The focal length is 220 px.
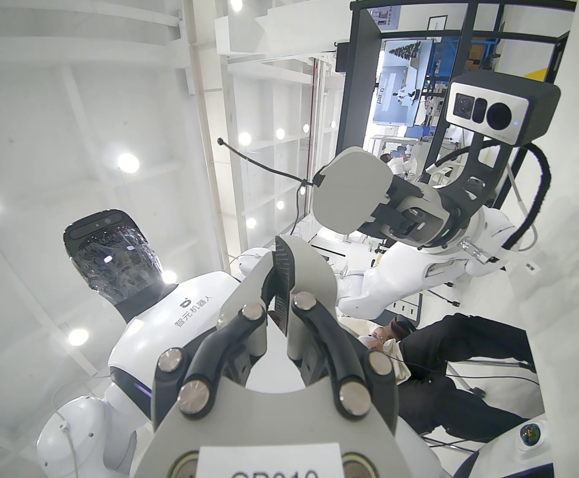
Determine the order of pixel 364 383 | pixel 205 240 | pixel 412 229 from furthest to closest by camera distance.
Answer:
1. pixel 205 240
2. pixel 412 229
3. pixel 364 383

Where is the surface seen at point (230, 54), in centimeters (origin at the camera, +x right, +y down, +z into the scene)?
(-59.8, -223.2, 246.1)

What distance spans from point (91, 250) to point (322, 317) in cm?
56.5

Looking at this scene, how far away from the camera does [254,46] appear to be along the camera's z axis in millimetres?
2649

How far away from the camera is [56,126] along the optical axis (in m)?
1.980

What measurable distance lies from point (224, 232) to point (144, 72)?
2452 millimetres

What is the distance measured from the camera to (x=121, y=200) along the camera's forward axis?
105.03 inches

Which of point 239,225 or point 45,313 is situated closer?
point 45,313

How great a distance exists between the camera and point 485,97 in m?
0.125

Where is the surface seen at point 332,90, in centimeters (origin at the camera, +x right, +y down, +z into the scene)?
(104.3, -303.6, 422.7)

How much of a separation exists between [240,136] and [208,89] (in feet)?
2.499

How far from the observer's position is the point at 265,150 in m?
3.883

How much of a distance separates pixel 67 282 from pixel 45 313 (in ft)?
1.240

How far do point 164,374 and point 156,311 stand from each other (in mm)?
394

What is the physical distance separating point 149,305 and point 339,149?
2.560 ft

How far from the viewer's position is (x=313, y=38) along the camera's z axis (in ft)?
8.609

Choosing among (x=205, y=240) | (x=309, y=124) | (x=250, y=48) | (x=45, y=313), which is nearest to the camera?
(x=45, y=313)

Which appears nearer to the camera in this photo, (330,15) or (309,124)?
(330,15)

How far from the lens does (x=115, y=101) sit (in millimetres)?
2298

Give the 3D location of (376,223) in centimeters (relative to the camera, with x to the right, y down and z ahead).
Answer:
(8.2, -1.4, 18.6)

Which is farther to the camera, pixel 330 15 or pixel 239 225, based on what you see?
pixel 239 225

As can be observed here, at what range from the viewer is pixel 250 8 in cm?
246.8

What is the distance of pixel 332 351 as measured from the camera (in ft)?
0.221
